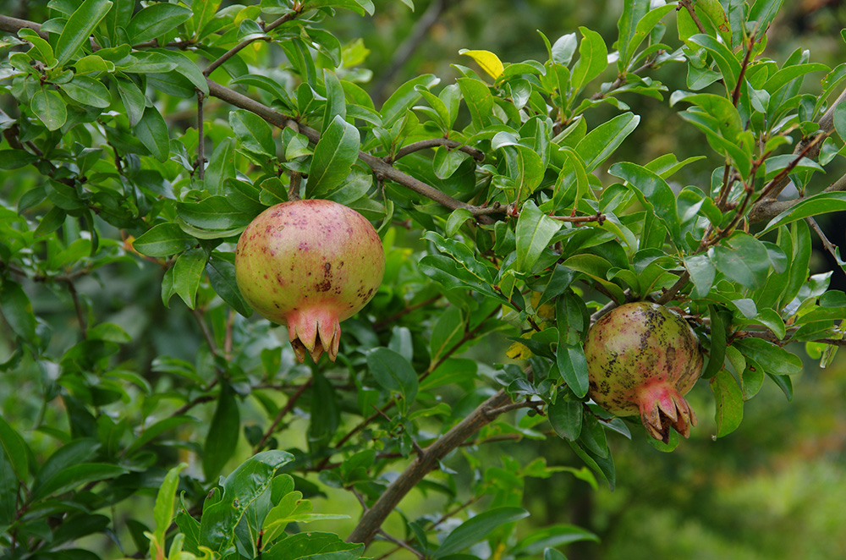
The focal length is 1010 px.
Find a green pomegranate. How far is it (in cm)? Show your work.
Position in the image: (310, 271)
Edges: (301, 201), (316, 360)
Span in the image = sqrt((316 - 301)**2 + (360 - 201)**2) = 160 px
Actual span ~ 9.0 cm
Depth = focal length * actual span / span in the image = 1010 * 9.0 / 160 = 56.8 cm
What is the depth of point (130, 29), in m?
0.646
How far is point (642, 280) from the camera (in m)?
0.583
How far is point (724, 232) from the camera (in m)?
0.544
